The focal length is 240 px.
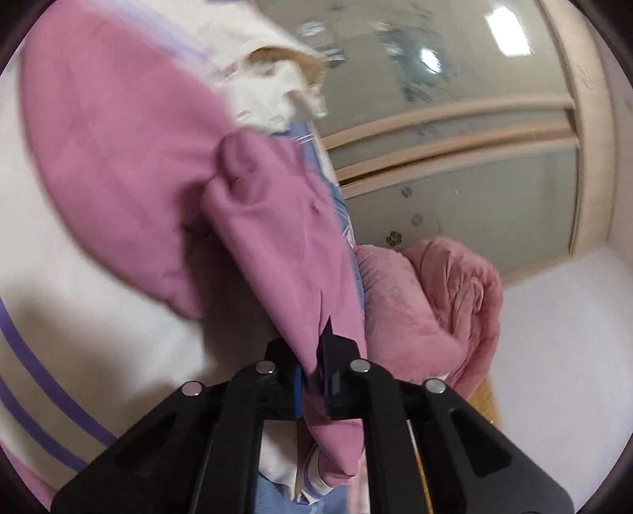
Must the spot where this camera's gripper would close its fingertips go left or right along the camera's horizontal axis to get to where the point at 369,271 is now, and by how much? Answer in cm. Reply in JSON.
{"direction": "right", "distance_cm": 17.9}

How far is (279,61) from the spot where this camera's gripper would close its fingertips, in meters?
0.418

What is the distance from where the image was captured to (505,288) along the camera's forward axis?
3.734ft

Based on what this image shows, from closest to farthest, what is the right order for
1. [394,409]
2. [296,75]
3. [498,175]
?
[394,409]
[296,75]
[498,175]

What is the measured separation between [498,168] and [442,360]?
35.22 inches

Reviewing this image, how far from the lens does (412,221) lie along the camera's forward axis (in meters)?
1.064

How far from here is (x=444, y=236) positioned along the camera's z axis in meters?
1.077

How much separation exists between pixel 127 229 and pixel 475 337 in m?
0.892

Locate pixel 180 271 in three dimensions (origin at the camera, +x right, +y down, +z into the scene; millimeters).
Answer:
(-71, 7, 116)

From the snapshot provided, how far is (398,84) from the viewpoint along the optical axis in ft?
2.395

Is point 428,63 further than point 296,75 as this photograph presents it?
Yes

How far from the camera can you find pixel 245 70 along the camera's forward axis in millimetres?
268

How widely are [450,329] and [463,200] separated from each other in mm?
642

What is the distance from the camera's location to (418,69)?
2.212ft

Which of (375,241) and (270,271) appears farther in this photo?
(375,241)

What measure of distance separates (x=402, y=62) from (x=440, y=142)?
1.246 feet

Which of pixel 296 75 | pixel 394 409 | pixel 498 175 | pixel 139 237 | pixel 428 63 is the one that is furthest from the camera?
pixel 498 175

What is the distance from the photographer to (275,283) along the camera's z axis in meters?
0.096

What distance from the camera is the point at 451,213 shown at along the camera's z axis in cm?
100.4

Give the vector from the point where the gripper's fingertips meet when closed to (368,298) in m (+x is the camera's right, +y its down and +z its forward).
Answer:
(0.153, 0.075, 0.531)

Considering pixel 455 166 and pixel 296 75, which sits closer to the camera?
pixel 296 75

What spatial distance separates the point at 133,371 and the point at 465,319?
31.23 inches

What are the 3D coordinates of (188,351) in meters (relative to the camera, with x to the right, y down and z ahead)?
(-0.069, 0.051, 0.115)

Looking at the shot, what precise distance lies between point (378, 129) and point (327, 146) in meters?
0.217

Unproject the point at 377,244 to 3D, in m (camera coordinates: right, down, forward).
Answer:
(0.315, -0.065, 1.167)

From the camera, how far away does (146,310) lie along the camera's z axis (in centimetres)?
9.9

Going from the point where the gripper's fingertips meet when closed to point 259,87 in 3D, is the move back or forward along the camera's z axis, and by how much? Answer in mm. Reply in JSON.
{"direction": "forward", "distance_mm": 130}
